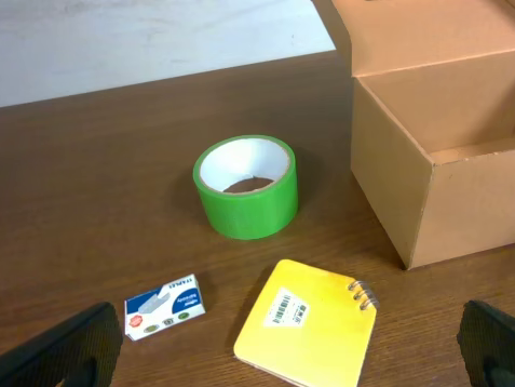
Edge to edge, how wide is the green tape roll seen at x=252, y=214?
8.2 cm

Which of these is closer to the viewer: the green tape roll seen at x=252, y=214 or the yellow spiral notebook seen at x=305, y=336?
the yellow spiral notebook

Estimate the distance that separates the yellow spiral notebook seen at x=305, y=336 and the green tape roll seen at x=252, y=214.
10.5 cm

